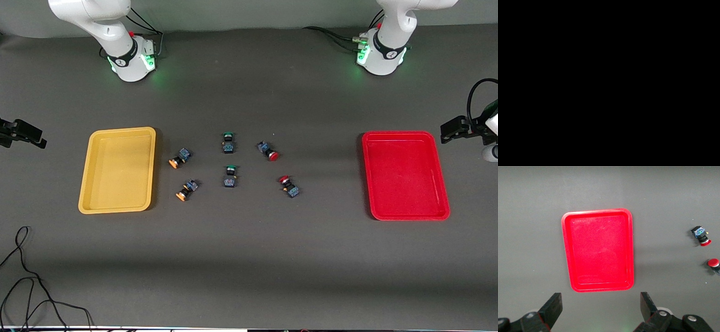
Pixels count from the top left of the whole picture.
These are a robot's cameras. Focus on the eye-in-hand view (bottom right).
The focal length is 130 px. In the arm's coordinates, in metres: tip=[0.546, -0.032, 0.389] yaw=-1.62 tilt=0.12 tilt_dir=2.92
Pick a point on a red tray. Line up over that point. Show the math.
Red tray: pixel (598, 249)
Spot straight below the gripper: (609, 245)
Gap right in the image ≈ -0.044 m
Gap up in the image ≈ -0.013 m
Image right, in the arm's axes = (cos(yaw), sin(yaw)) = (cos(-1.62), sin(-1.62)) = (-0.049, -0.999)
Image up, in the arm's axes = (-sin(yaw), cos(yaw)) = (0.999, -0.049)
Move = gap right × image right + gap up × image up = -0.044 × (-0.049, -0.999) + (-0.013) × (0.999, -0.049) = (-0.011, 0.045) m
New position = tip + move = (0.546, -0.032) + (-0.011, 0.045) = (0.535, 0.013) m
Distance to move = √((-0.011)² + 0.045²) = 0.046 m
Lined up before the move (within 0.02 m)? 0.046 ≥ 0.02, so no
